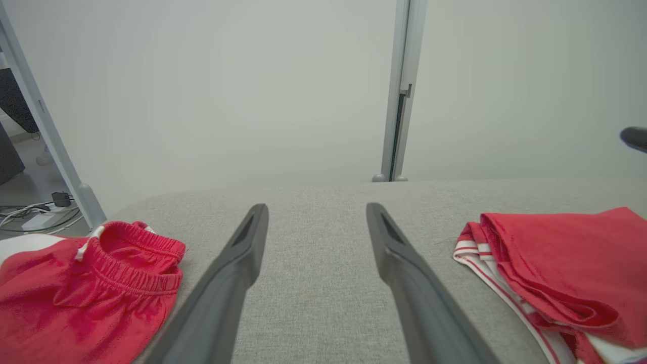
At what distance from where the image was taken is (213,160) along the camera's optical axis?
2.510ft

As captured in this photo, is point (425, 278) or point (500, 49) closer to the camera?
point (425, 278)

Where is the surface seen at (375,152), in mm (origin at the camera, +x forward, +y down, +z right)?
(763, -127, 159)

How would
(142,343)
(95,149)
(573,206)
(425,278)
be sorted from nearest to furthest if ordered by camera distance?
(425,278), (142,343), (573,206), (95,149)

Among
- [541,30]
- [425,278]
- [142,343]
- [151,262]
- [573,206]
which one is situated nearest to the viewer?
[425,278]

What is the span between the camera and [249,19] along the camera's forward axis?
59.1 cm

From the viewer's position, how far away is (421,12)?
578 millimetres

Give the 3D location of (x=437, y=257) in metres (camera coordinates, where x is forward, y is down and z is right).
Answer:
(0.269, 0.068, 0.125)

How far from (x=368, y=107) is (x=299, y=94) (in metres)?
0.197

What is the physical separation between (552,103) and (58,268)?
1018 millimetres

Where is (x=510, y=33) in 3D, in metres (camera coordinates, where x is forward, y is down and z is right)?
(0.590, -0.401, 0.465)

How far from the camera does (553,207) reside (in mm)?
356

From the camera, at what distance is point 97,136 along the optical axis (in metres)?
0.719

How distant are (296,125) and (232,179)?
0.273 meters

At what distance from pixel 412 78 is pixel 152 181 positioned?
84.8 cm

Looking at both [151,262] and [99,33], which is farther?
[99,33]

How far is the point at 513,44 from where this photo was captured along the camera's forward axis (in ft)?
1.972

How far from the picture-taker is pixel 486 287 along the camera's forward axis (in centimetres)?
23.2

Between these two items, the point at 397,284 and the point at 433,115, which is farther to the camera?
the point at 433,115

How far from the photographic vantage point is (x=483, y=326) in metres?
0.199

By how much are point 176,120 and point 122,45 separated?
214mm

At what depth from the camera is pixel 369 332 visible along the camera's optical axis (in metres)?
0.200

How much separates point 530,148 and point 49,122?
144.3 centimetres
